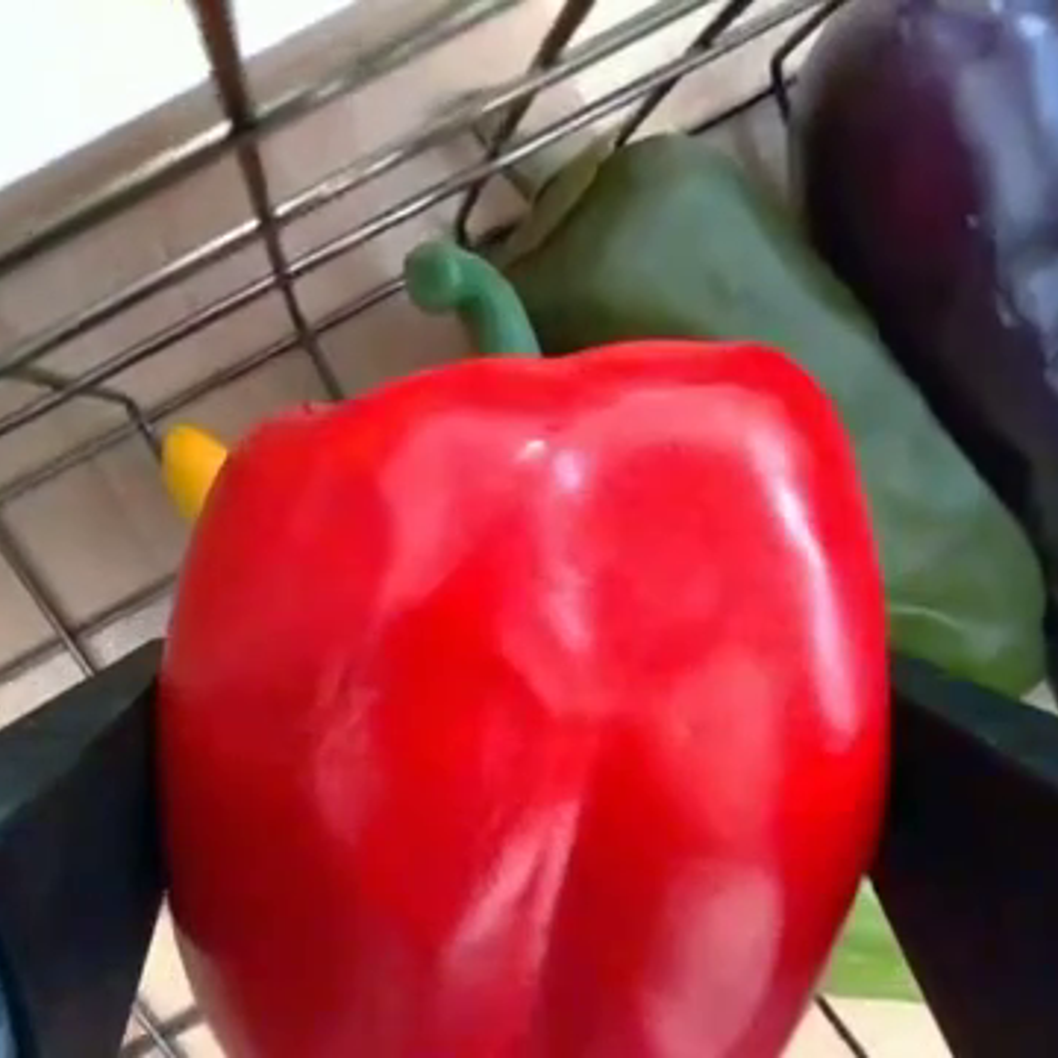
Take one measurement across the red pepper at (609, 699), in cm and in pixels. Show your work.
True size ~ 6.2 cm
Endpoints: (163, 699), (889, 699)
Size in the image = 889 - 163 = 726 px
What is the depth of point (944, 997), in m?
0.083
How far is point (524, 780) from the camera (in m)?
0.070
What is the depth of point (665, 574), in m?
0.074
